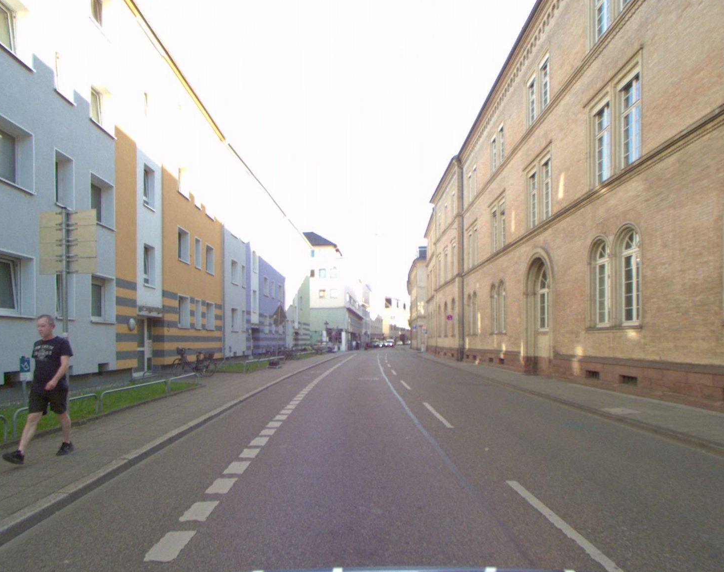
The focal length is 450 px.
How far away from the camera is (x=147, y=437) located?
714 centimetres

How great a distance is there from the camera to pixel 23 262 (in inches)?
379

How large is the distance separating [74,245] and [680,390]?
12246 millimetres

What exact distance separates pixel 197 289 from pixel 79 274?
13.5 m

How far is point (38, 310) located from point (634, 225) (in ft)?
48.2

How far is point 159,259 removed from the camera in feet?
53.9

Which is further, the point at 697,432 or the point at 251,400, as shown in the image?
the point at 251,400

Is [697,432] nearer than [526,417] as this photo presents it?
Yes

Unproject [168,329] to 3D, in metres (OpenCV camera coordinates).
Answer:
(-7.42, 1.68, 16.78)

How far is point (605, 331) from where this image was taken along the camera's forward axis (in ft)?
43.7

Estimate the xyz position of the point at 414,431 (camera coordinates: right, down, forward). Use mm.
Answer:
(906, 2591, 7793)

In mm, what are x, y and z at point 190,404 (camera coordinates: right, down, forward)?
(-4262, 2915, 10647)

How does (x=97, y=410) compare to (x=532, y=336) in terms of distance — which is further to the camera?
(x=532, y=336)

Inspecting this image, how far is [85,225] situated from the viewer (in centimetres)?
695

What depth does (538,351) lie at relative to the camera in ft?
63.7

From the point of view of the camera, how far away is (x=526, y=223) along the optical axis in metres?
20.2

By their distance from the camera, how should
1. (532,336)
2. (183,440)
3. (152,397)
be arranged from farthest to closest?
(532,336) → (152,397) → (183,440)

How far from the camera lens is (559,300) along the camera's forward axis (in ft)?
54.4

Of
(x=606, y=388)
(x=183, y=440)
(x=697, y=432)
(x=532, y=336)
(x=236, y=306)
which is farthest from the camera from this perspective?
(x=236, y=306)

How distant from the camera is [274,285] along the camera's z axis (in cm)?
3556

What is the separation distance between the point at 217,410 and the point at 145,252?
28.0 feet

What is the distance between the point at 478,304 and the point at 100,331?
69.5 ft

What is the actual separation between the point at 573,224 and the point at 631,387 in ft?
19.6
